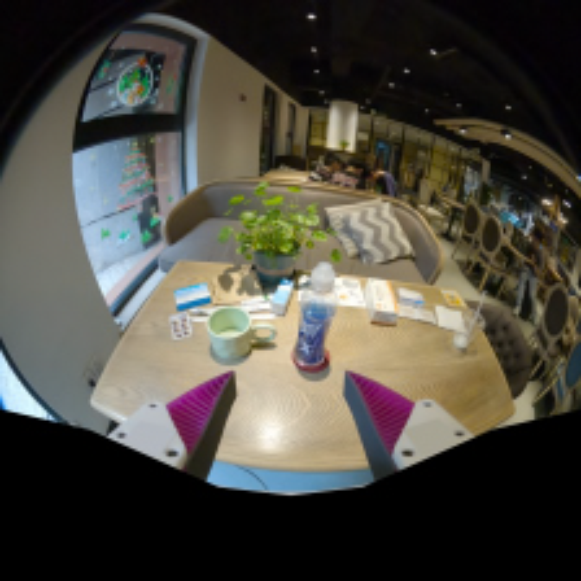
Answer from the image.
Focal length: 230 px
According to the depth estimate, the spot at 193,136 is 1.39 metres from the camera.
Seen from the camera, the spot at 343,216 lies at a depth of 1.43 metres.
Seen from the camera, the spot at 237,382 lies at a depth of 0.44 metres.
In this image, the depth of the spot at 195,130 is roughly 1.37 metres.
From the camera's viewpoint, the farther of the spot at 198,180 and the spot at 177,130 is the spot at 198,180.
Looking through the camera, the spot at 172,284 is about 0.69 metres away.
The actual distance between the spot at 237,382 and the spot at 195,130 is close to 1.87 metres.
